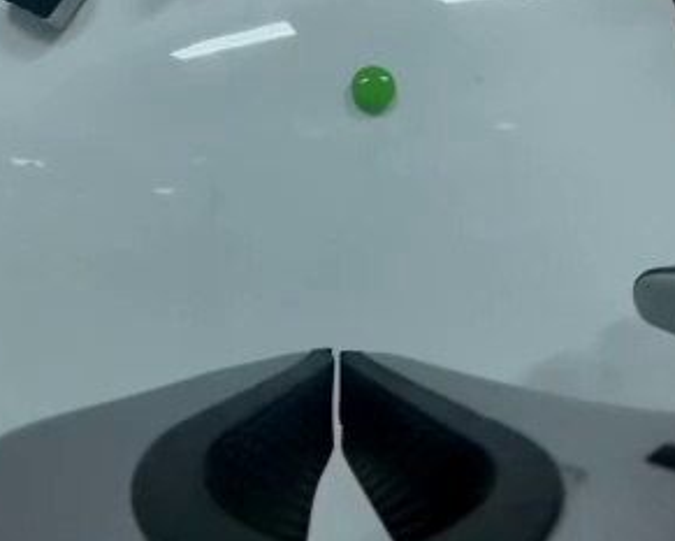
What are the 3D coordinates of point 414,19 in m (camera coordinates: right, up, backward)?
(0.059, 0.182, -0.211)

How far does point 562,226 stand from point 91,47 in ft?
1.302

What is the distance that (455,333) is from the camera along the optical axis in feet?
0.761

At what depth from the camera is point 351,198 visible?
224 mm

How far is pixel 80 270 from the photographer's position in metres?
0.231

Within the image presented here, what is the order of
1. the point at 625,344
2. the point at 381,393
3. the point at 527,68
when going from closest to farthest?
the point at 381,393
the point at 527,68
the point at 625,344

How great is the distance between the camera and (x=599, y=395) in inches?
9.36

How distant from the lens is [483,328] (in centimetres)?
23.2

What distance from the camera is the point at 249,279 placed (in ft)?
0.754

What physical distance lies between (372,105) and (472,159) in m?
0.078

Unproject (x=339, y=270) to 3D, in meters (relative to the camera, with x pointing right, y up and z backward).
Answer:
(0.001, 0.000, -0.229)

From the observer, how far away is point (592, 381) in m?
0.237

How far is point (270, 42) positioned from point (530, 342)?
0.930ft

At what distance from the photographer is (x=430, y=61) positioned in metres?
0.215

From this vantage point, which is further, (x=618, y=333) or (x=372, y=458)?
(x=618, y=333)

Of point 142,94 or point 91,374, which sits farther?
point 91,374

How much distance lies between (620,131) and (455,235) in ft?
0.549

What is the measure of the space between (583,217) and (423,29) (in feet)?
0.602

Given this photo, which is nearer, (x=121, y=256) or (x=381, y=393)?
(x=381, y=393)

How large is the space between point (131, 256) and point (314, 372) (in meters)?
0.193

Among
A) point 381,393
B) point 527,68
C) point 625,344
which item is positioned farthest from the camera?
point 625,344

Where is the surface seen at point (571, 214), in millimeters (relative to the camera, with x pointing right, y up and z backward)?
(169, 33, -224)

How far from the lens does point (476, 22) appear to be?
0.211m
